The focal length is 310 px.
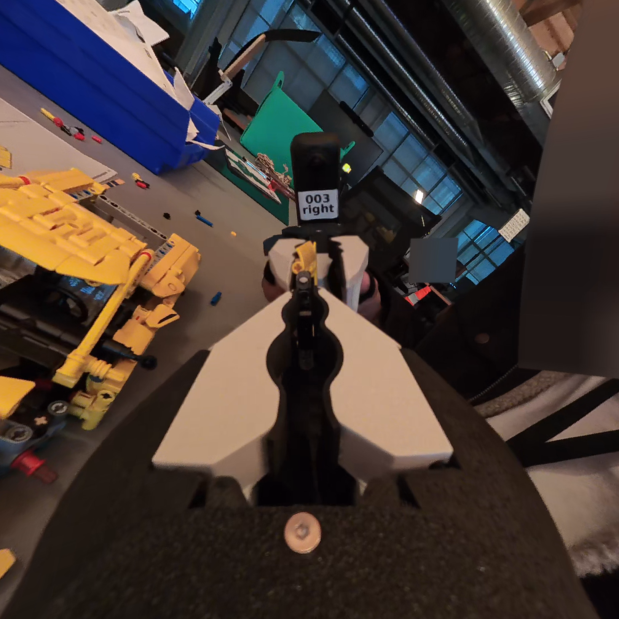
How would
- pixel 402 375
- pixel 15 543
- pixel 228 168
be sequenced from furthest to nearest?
pixel 228 168 > pixel 15 543 > pixel 402 375

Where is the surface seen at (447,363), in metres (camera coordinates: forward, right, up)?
(0.346, 0.157, -0.061)

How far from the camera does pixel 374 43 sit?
5007 mm

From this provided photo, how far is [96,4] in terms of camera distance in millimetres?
476

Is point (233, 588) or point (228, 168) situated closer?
point (233, 588)

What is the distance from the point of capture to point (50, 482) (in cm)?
11.8

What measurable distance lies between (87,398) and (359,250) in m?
0.189

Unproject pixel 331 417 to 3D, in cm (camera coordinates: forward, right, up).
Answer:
(7.3, 0.6, -2.6)

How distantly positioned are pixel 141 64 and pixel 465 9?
3709 millimetres

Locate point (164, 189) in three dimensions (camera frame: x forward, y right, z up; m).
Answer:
(0.439, -0.204, 0.169)

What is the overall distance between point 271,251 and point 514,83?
417.8cm

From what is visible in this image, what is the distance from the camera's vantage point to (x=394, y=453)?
0.065 m

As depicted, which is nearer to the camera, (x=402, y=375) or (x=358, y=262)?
(x=402, y=375)

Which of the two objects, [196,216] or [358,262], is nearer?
[358,262]

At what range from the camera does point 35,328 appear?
13.1cm

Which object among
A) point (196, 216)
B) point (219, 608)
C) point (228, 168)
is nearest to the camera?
point (219, 608)

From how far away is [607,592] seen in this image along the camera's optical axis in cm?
16.0

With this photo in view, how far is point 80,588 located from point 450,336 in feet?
1.235

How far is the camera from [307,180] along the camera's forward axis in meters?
0.295

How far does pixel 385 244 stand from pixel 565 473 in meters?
1.125

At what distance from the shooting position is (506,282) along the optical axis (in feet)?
1.131

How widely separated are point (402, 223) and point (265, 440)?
1.343 metres

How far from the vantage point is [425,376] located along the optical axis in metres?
0.085
